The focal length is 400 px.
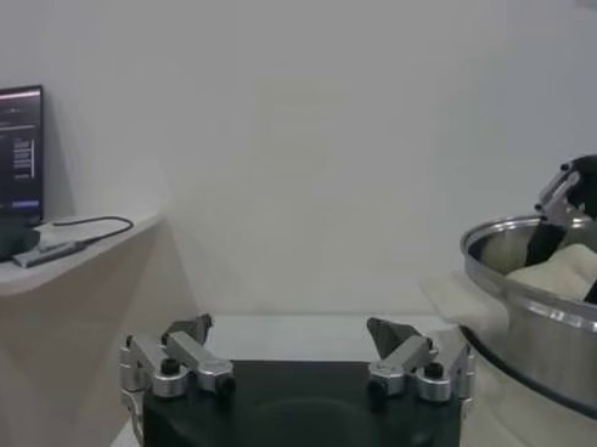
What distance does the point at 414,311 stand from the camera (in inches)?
27.95

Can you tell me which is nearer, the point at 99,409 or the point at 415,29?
the point at 415,29

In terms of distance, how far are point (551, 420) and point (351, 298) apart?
450 mm

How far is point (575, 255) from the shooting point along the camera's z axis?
34.2 centimetres

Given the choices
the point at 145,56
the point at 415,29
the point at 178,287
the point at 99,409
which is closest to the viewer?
the point at 415,29

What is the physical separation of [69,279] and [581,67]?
96.0cm

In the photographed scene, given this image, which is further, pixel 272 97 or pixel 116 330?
pixel 116 330

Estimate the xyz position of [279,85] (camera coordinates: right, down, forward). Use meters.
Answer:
(-0.033, -0.229, 0.665)

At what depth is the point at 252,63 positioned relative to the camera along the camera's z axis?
26.12 inches

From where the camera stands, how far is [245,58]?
0.664m

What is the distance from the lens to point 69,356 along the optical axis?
2.677 ft

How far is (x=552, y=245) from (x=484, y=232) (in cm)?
7.1

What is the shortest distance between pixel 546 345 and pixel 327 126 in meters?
0.484

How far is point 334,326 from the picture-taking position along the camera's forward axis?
68.1 cm

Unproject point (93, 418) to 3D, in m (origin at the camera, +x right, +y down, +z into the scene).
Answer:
(-0.450, 0.427, 0.842)

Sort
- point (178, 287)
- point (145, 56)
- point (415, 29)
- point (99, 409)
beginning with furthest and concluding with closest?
point (99, 409) → point (178, 287) → point (145, 56) → point (415, 29)

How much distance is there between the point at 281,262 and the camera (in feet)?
2.365

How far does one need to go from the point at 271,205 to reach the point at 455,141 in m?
0.318

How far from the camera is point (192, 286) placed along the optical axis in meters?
0.750

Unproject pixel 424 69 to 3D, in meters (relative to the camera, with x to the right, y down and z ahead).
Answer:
(0.197, -0.241, 0.638)

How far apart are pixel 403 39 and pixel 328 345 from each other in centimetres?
49.1

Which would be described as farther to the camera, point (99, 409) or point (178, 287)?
point (99, 409)

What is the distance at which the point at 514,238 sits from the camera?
436 millimetres
